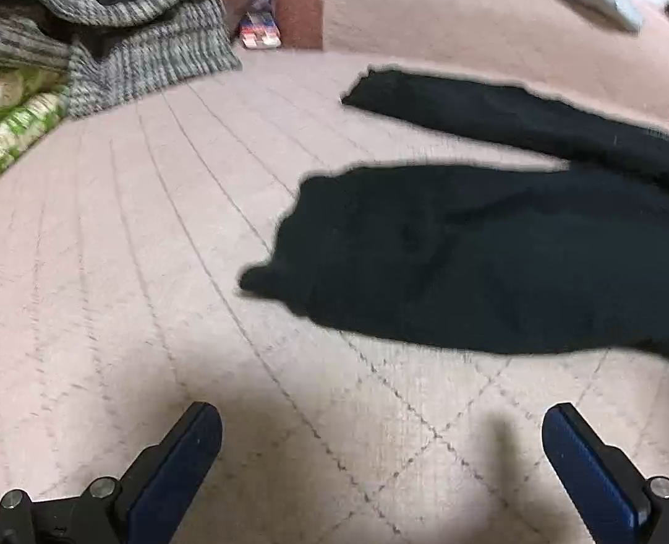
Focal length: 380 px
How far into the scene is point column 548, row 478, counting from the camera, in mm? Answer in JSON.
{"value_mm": 104}
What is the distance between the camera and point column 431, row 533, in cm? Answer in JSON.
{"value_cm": 9.6}
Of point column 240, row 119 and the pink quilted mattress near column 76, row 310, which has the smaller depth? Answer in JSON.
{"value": "pink quilted mattress near column 76, row 310"}
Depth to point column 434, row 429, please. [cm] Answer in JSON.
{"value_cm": 12.3}
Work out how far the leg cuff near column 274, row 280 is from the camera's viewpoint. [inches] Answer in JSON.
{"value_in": 6.5}
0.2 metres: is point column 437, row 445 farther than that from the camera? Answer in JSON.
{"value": false}
